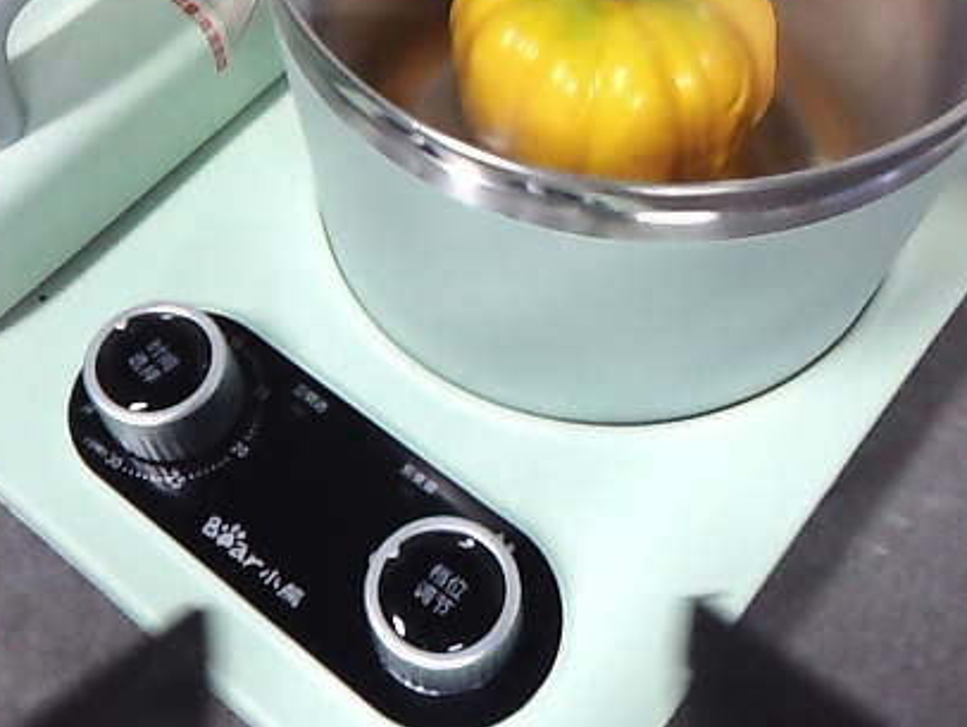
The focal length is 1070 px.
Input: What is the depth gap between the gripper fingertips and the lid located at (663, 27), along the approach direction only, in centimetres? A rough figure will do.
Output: ~16 centimetres.
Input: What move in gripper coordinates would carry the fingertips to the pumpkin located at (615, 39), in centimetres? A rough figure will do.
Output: Right: 4 centimetres, up: 6 centimetres and forward: 16 centimetres.
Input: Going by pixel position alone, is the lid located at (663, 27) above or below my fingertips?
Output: Above.
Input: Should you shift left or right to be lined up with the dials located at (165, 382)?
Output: Left.
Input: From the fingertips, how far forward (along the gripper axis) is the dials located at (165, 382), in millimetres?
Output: ~122 millimetres.
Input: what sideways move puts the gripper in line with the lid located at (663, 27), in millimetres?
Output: Right: 51 millimetres.
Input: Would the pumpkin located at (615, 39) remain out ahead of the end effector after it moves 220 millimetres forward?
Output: No.
